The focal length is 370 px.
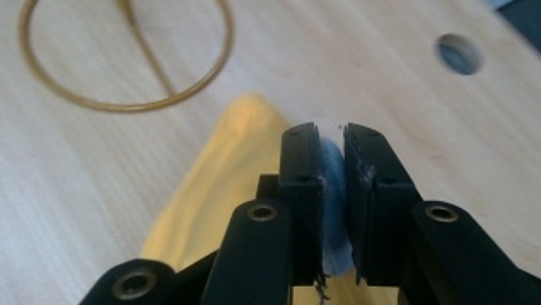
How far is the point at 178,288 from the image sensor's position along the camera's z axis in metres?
0.062

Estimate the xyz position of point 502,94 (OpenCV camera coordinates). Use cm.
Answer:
(22.5, -5.6, 34.3)

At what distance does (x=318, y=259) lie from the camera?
3.24 inches

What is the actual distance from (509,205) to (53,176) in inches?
13.71

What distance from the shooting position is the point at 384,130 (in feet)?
1.008

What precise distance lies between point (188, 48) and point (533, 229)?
1.056 feet

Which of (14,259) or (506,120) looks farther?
(506,120)

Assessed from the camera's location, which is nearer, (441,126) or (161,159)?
(161,159)

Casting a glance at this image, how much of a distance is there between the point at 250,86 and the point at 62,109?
0.450 ft

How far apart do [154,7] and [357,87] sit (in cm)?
18.6

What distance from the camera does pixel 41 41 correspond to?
0.946ft

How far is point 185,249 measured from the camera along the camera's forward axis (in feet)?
0.785

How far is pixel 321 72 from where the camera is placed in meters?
0.318

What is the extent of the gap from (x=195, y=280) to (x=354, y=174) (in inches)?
1.69

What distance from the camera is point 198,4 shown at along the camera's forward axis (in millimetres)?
323

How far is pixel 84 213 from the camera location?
0.249m

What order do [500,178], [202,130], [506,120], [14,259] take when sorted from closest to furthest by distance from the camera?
1. [14,259]
2. [202,130]
3. [500,178]
4. [506,120]

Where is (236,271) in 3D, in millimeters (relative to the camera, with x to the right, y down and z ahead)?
(-5, 18, 58)

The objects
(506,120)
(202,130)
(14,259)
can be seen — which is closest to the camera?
(14,259)

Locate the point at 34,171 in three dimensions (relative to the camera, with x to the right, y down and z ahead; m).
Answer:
(-0.155, 0.012, 0.254)

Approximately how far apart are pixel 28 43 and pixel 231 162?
180mm

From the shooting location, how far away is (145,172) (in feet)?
0.867
